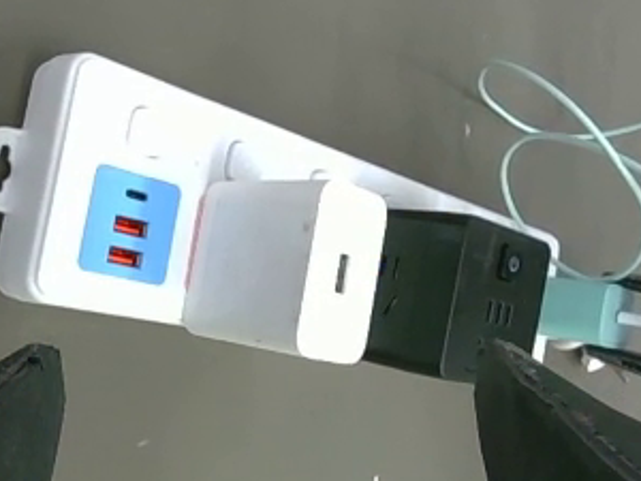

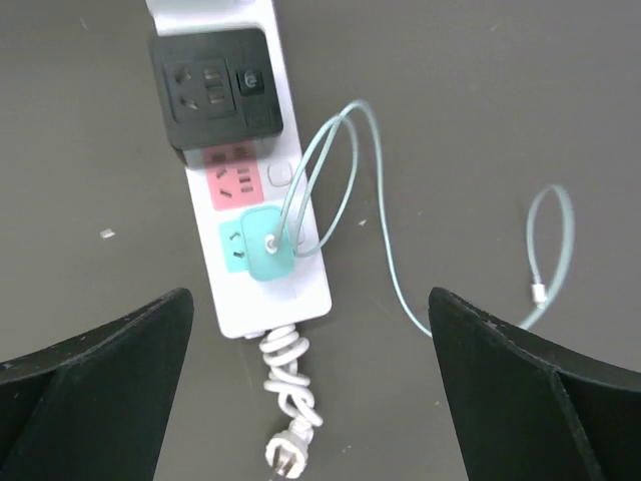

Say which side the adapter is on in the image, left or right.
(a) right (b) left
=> (b) left
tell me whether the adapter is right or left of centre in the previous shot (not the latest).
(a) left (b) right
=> (b) right
